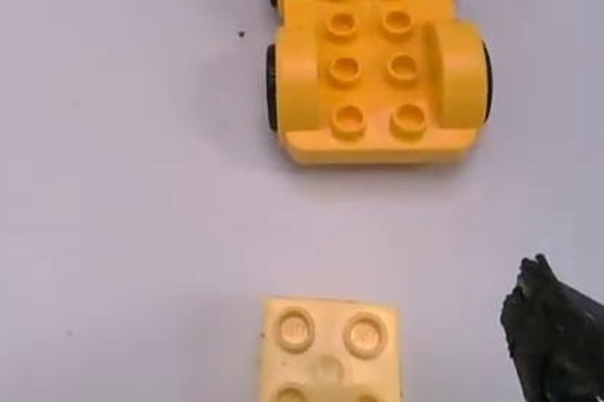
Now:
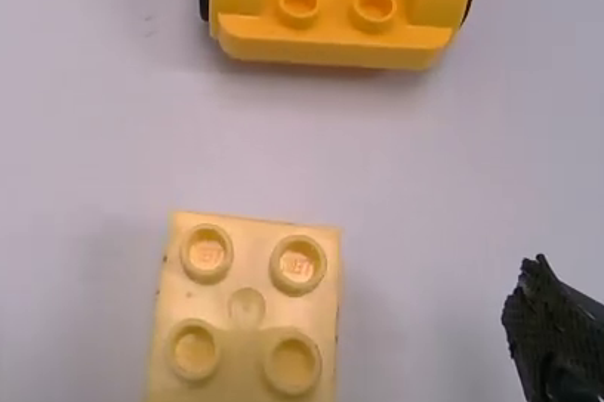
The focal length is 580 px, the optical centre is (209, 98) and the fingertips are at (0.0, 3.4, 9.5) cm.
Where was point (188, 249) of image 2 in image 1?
[280, 326]
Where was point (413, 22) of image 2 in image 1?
[443, 127]
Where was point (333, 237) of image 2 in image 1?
[392, 313]
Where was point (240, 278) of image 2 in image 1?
[321, 348]
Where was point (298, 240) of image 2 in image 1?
[364, 316]
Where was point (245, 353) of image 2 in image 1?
out of view
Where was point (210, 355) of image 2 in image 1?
out of view
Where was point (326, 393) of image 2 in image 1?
out of view
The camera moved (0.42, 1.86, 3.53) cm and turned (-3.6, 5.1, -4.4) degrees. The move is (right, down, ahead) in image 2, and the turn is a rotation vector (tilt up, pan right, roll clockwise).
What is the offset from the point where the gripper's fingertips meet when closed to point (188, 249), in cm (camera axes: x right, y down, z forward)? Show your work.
Same point in image 1: (280, 326)
Lens distortion: small
Without the rotation = (280, 326) rotated by (3.6, -5.1, 4.4) degrees = (211, 286)
Parallax in y = 286 - 249 = 37 px
Pixels from centre = 286 - 98 = 188 px
Depth = (focal length * move down - pixels from centre * move ahead) / parallax = (580 * 1.86 - 188 * 3.53) / 37 = (1078.8 - 663.64) / 37 = 415.16 / 37 = 11.2 cm
Right of the camera = (x - centre x) * depth / focal length = (188 - 209) * 11.2 / 580 = -0.4 cm
Down from the camera = (y - centre y) * depth / focal length = (249 - 98) * 11.2 / 580 = 2.9 cm
Offset = (right, down, depth) - fingertips = (-0.4, 2.9, 11.2) - (0.0, 3.4, 9.5) = (-0.4, -0.5, 1.7) cm
Is that point where the fingertips would close? no
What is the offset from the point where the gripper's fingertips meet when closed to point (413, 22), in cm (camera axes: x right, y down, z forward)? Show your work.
Same point in image 1: (443, 127)
Lens distortion: small
Without the rotation = (443, 127) rotated by (3.6, -5.1, 4.4) degrees = (383, 106)
Parallax in y = 106 - 22 = 84 px
Pixels from centre = 106 - 98 = 8 px
Depth = (focal length * move down - pixels from centre * move ahead) / parallax = (580 * 1.86 - 8 * 3.53) / 84 = (1078.8 - 28.24) / 84 = 1050.56 / 84 = 12.5 cm
Right of the camera = (x - centre x) * depth / focal length = (413 - 209) * 12.5 / 580 = 4.4 cm
Down from the camera = (y - centre y) * depth / focal length = (22 - 98) * 12.5 / 580 = -1.6 cm
Offset = (right, down, depth) - fingertips = (4.4, -1.6, 12.5) - (0.0, 3.4, 9.5) = (4.4, -5.0, 3.0) cm
Is that point where the fingertips would close? no
